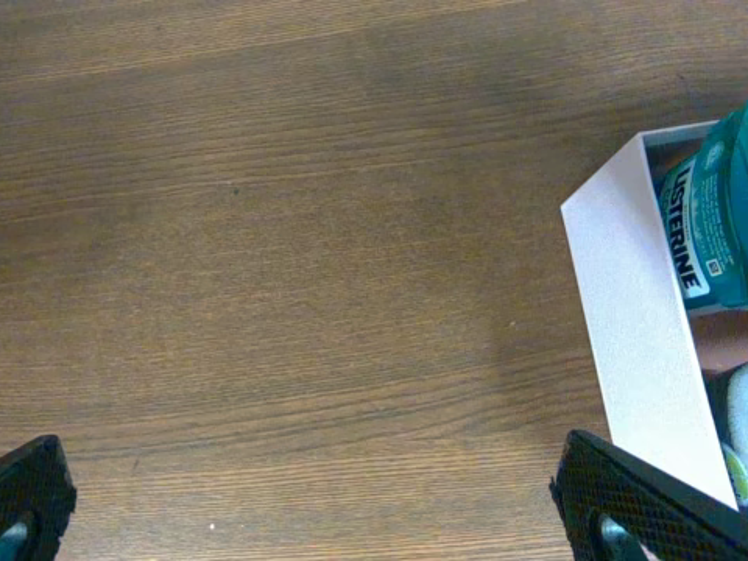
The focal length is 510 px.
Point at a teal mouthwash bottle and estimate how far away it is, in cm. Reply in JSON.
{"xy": [737, 195], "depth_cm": 17.7}
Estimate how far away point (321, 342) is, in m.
0.309
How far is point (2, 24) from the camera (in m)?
0.389
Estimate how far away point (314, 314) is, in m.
0.313
